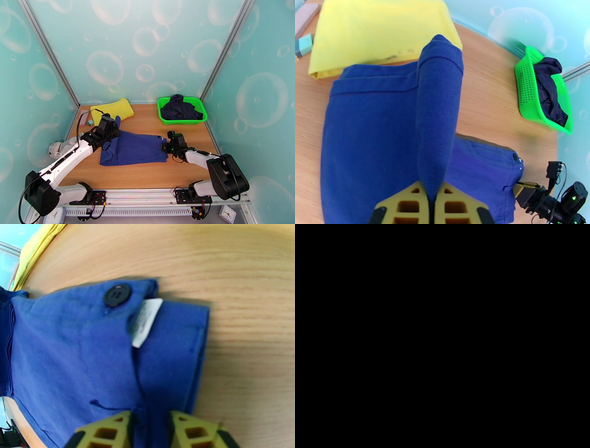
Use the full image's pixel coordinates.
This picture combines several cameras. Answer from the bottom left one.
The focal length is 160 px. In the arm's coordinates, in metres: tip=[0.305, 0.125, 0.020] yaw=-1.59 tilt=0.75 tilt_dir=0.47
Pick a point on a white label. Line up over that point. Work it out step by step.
White label: at (146, 321)
Spot straight below the gripper: (155, 417)
Gap right in the image ≈ -0.002 m
Gap up in the image ≈ 0.061 m
Image right, in the arm's axes = (cos(yaw), sin(yaw)) = (cos(-1.59), sin(-1.59)) = (-0.019, -1.000)
Image up, in the arm's axes = (-sin(yaw), cos(yaw)) = (1.000, -0.019)
Move = gap right × image right + gap up × image up = -0.002 × (-0.019, -1.000) + 0.061 × (1.000, -0.019) = (0.061, 0.001) m
Target = tip + move = (0.305, 0.125) + (0.061, 0.001) = (0.366, 0.126) m
Distance to move = √(0.061² + 0.001²) = 0.061 m
Lined up to begin with (within 0.02 m)? 0.061 ≥ 0.02, so no
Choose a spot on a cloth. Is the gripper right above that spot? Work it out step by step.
Cloth: at (74, 353)
Spot straight below the gripper: (155, 417)
Gap right in the image ≈ -0.065 m
Gap up in the image ≈ 0.043 m
Image right, in the arm's axes = (cos(yaw), sin(yaw)) = (cos(-1.59), sin(-1.59)) = (-0.019, -1.000)
Image up, in the arm's axes = (-sin(yaw), cos(yaw)) = (1.000, -0.019)
Move = gap right × image right + gap up × image up = -0.065 × (-0.019, -1.000) + 0.043 × (1.000, -0.019) = (0.044, 0.064) m
Target = tip + move = (0.305, 0.125) + (0.044, 0.064) = (0.349, 0.189) m
Distance to move = √(0.044² + 0.064²) = 0.078 m
Lined up (within 0.02 m)? 0.078 ≥ 0.02, so no
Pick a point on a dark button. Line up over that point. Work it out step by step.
Dark button: at (117, 295)
Spot straight below the gripper: (155, 417)
Gap right in the image ≈ -0.022 m
Gap up in the image ≈ 0.082 m
Image right, in the arm's axes = (cos(yaw), sin(yaw)) = (cos(-1.59), sin(-1.59)) = (-0.019, -1.000)
Image up, in the arm's axes = (-sin(yaw), cos(yaw)) = (1.000, -0.019)
Move = gap right × image right + gap up × image up = -0.022 × (-0.019, -1.000) + 0.082 × (1.000, -0.019) = (0.082, 0.020) m
Target = tip + move = (0.305, 0.125) + (0.082, 0.020) = (0.387, 0.145) m
Distance to move = √(0.082² + 0.020²) = 0.084 m
Lined up to begin with (within 0.02 m)? 0.084 ≥ 0.02, so no
